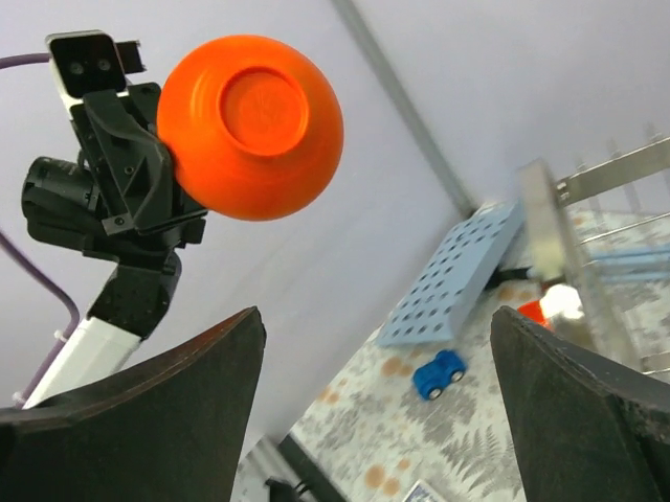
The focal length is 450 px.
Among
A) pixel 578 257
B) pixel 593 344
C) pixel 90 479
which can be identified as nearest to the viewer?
pixel 90 479

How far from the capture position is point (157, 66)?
0.783 metres

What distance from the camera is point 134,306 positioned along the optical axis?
429mm

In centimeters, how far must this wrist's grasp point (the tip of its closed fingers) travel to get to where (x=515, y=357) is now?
4.8

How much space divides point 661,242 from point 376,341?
0.555 m

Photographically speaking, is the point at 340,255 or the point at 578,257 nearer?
the point at 578,257

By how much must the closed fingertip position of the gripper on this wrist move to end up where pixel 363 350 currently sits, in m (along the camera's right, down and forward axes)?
(0.050, 0.196, 0.827)

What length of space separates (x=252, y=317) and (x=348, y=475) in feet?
2.374

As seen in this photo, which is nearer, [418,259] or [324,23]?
[324,23]

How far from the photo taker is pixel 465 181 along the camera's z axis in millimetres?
1089

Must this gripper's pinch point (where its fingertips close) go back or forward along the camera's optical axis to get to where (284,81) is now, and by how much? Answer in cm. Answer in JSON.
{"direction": "forward", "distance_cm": 9.9}

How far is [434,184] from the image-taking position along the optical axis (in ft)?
3.595

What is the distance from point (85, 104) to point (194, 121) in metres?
0.126

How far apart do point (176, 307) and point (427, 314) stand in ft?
1.525

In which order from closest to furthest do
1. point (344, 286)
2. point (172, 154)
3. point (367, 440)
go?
point (172, 154), point (367, 440), point (344, 286)

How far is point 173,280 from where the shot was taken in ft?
1.447

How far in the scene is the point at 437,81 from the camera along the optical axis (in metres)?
0.901

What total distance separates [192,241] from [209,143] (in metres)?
0.211

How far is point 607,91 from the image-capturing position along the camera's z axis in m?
0.649

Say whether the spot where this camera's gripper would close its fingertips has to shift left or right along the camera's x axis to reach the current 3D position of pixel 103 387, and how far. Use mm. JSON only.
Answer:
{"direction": "left", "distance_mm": 55}

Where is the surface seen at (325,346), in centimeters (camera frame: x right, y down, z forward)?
(-2.0, 21.3, 101.1)

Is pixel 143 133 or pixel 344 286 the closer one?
pixel 143 133

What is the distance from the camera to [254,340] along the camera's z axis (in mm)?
139

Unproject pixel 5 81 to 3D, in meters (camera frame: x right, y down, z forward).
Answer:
(-0.465, -0.242, 0.689)

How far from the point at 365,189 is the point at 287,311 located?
313 millimetres

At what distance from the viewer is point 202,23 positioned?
31.66 inches

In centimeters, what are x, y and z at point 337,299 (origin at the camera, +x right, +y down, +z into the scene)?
(0.8, 10.8, 101.0)
